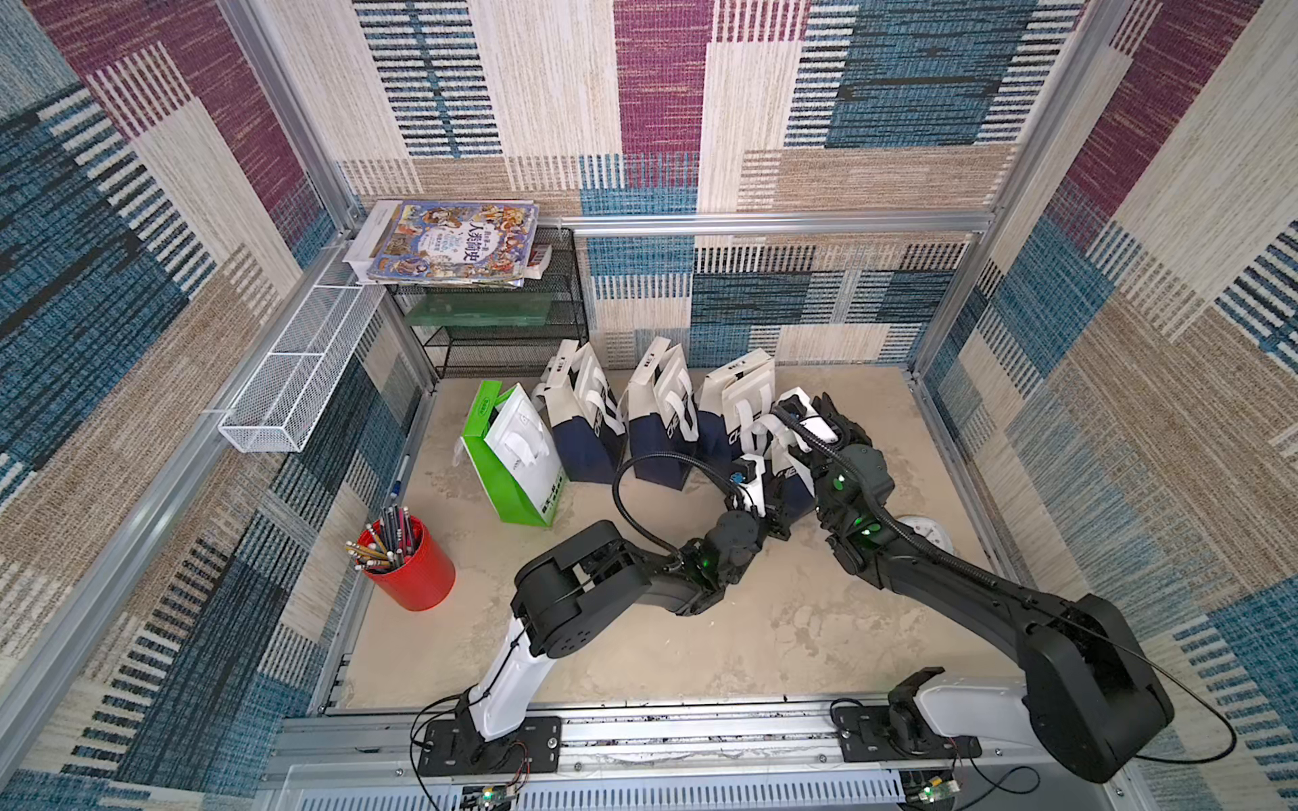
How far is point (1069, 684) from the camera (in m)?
0.417
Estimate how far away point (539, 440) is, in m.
0.897
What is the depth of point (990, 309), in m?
1.017
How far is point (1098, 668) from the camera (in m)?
0.467
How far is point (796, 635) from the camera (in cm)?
84.9
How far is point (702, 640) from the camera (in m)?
0.848
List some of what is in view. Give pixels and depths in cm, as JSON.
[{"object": "green white takeout bag", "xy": [510, 449], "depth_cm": 80.8}, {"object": "black wire mesh shelf", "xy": [461, 330], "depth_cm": 115.9}, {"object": "green folder on shelf", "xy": [459, 309], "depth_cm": 100.0}]
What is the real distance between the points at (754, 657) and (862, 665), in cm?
17.2
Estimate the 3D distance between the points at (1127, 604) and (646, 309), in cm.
95.3
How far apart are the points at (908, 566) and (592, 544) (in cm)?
35.3
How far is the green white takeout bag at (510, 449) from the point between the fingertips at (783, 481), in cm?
45.4
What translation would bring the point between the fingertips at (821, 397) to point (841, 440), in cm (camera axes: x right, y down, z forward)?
0.2, 6.5, -8.2
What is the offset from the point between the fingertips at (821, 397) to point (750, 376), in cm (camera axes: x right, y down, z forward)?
-10.1, -3.5, 4.4
